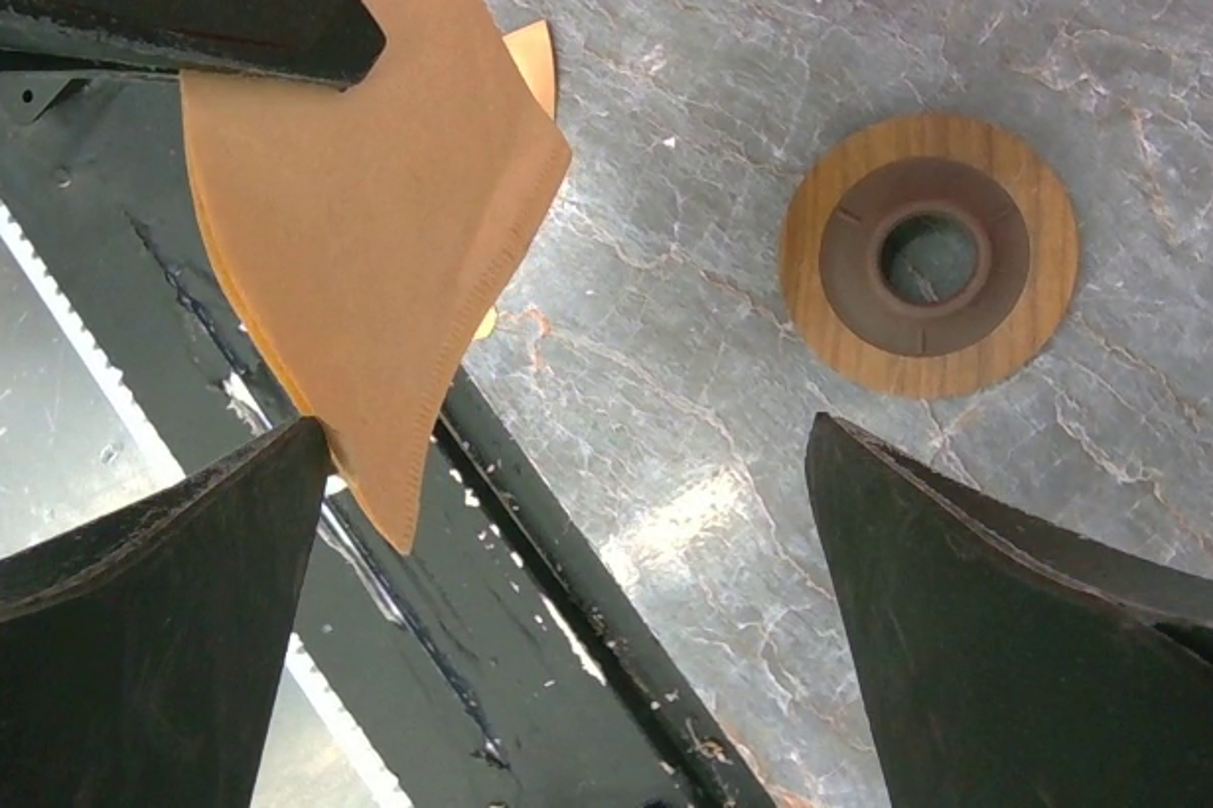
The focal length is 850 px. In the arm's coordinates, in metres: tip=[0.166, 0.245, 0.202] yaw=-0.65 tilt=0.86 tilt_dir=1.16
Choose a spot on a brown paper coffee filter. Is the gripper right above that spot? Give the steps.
Brown paper coffee filter: pixel (377, 186)
Spot straight below the gripper: (694, 355)
Offset right in the picture ≈ -0.037 m
Offset up in the picture ≈ 0.045 m
Picture right, in the arm's axes = (cos(yaw), sin(yaw)) = (cos(-0.65), sin(-0.65)) = (0.796, -0.605)
Picture up, in the arm's axes = (-sin(yaw), cos(yaw)) = (0.605, 0.796)
Move = offset right × picture right + offset up × picture up = -0.037 × (0.796, -0.605) + 0.045 × (0.605, 0.796) = (-0.002, 0.058) m
Goal = tip + move = (0.166, 0.245) + (-0.002, 0.058) = (0.164, 0.303) m
Length of the move = √((-0.002)² + 0.058²) = 0.058 m
Lined up (within 0.02 m)? 0.058 ≥ 0.02, so no
